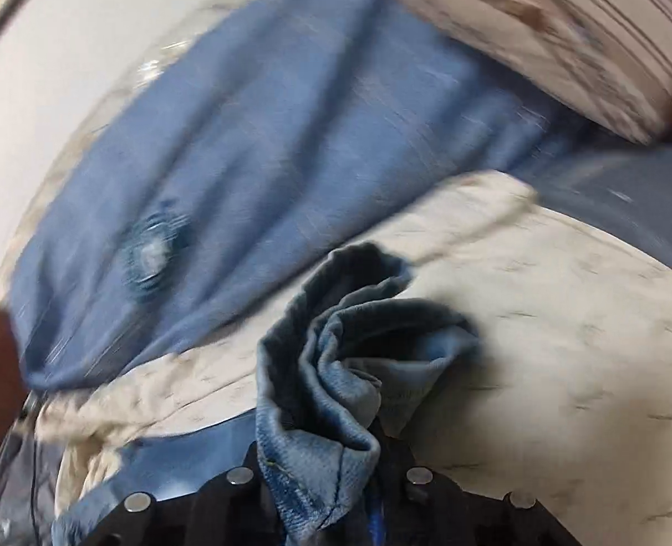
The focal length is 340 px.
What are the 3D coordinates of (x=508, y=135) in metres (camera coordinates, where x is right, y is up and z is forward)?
(0.202, 0.168, 0.342)

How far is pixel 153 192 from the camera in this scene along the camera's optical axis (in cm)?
45.1

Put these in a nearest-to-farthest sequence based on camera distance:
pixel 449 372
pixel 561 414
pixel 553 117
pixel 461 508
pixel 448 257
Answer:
pixel 461 508, pixel 561 414, pixel 449 372, pixel 448 257, pixel 553 117

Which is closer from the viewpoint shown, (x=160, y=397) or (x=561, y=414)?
(x=561, y=414)

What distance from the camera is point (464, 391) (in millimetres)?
167

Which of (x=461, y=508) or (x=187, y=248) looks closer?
(x=461, y=508)

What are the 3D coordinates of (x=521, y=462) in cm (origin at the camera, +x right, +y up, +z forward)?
(8.6, -8.3, 12.0)

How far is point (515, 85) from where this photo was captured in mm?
329

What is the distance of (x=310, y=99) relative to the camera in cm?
37.7

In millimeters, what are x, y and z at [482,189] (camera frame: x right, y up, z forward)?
(133, 79, 284)

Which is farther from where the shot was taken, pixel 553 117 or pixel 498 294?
pixel 553 117

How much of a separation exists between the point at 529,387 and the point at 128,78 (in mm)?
915

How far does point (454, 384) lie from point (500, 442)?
4.6 centimetres

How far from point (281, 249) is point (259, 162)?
0.122m

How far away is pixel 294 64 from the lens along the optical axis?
385 millimetres

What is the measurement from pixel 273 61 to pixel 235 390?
420 mm

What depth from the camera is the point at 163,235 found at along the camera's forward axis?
0.438 m

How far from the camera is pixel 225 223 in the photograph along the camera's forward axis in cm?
42.9

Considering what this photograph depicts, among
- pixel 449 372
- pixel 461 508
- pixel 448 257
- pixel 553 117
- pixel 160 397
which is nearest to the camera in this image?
pixel 461 508

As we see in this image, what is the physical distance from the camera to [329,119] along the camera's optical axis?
389 mm

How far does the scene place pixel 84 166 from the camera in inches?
18.26

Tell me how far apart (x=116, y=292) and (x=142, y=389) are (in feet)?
0.535

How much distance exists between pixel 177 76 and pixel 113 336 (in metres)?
0.418
